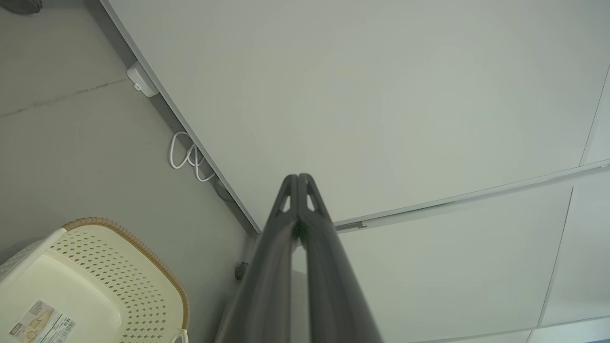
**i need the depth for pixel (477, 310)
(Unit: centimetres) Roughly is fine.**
Approximately 120 cm.

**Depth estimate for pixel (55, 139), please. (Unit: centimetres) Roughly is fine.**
Its depth is about 44 cm.

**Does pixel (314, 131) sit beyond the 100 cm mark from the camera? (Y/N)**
N.

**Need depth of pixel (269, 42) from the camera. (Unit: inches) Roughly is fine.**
That's 23 in.

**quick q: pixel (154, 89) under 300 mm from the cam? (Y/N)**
N.

